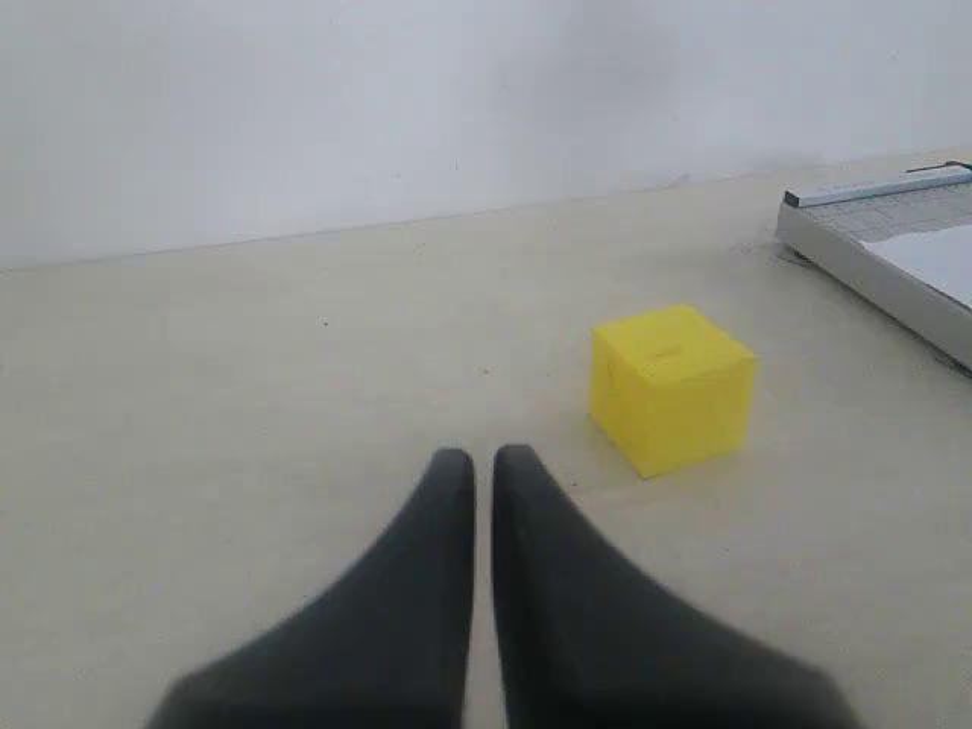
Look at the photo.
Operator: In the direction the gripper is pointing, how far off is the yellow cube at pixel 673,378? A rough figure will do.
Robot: roughly 23 cm
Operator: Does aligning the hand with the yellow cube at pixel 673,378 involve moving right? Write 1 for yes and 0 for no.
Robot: 1
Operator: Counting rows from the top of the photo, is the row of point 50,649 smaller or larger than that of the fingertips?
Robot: larger
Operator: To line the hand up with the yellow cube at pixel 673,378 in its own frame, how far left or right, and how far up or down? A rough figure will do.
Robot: right by 10 cm, then down by 8 cm
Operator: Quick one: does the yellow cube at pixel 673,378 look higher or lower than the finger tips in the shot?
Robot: higher
